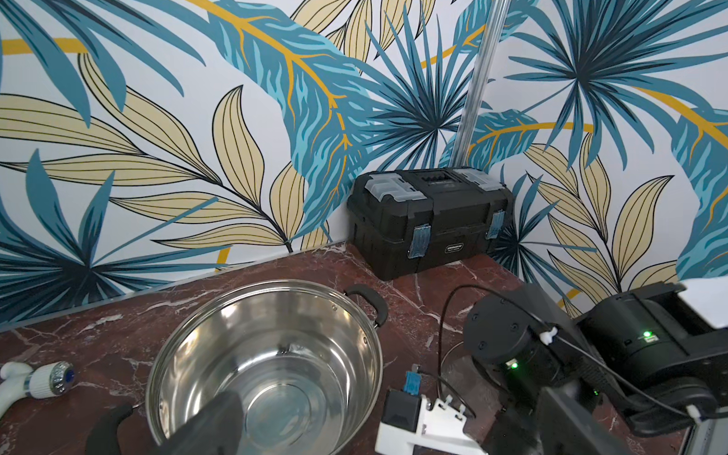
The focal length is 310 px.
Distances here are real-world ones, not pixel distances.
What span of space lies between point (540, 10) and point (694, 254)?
23.31 inches

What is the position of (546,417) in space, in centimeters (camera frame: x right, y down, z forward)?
(5.3, 5.2, 8.6)

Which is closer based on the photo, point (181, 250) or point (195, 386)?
point (195, 386)

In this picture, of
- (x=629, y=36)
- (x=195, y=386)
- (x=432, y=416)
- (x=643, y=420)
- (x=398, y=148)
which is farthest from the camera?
(x=398, y=148)

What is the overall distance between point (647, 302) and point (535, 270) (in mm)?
640

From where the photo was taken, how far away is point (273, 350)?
1.677 feet

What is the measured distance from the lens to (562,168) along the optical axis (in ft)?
2.32

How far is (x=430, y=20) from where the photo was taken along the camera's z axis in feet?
2.32

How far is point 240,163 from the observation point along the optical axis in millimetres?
627

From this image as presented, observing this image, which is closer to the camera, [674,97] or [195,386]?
[195,386]

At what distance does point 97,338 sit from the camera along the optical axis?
1.687ft

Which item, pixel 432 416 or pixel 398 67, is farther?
pixel 398 67

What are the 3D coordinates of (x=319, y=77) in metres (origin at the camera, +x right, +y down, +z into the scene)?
(-0.086, -0.285, 0.635)

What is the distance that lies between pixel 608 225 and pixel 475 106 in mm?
454

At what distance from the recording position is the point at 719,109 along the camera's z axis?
477 mm

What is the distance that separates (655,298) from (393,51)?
2.148 feet

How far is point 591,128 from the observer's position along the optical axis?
64.4 centimetres

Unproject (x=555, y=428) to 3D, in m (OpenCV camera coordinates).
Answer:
(0.053, 0.052, 0.081)

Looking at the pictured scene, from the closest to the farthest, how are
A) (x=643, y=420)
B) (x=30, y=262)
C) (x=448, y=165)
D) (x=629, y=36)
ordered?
(x=643, y=420) → (x=30, y=262) → (x=629, y=36) → (x=448, y=165)

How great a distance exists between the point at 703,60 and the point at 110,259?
1.08 metres

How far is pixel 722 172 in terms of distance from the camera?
48.5 cm

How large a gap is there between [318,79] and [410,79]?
9.65 inches

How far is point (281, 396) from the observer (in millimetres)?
467
